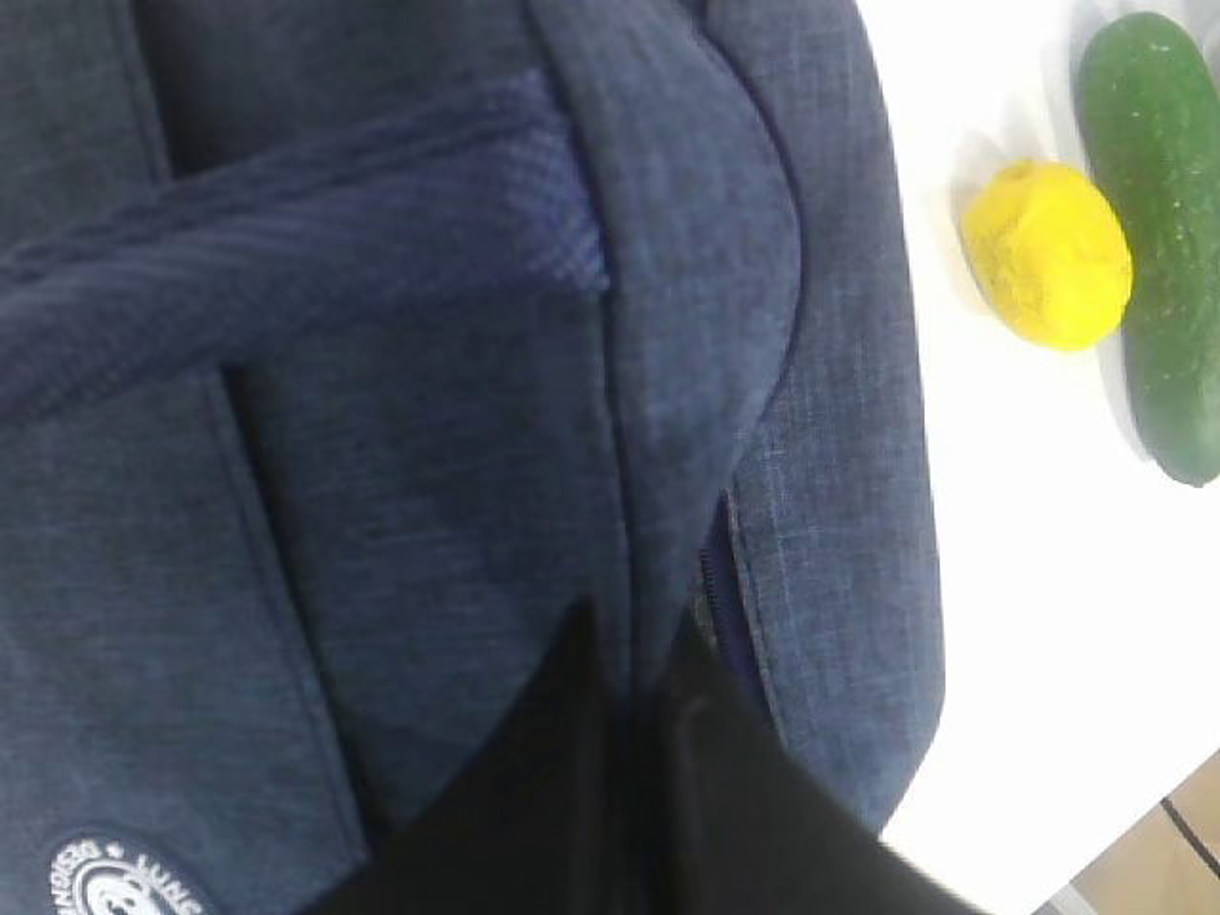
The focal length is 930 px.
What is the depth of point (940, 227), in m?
0.331
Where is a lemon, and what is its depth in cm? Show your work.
Location: (1047, 254)
Edges: (989, 182), (1113, 331)
Apparent size = √((1113 - 989)² + (331 - 182)²) = 194 px
Real size ≈ 6.5 cm
Depth = focal length · real size / apparent size = 930 · 6.5 / 194 = 31.2 cm
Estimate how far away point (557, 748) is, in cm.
8.4
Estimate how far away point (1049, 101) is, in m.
0.340
